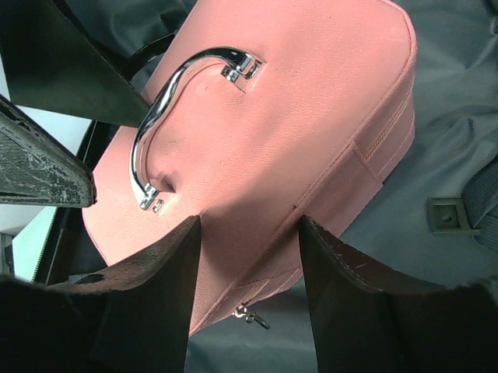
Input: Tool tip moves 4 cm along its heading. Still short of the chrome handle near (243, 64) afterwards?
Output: Yes
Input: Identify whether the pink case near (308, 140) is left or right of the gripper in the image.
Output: right
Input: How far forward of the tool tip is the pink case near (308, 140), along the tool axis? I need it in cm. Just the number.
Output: 1.7
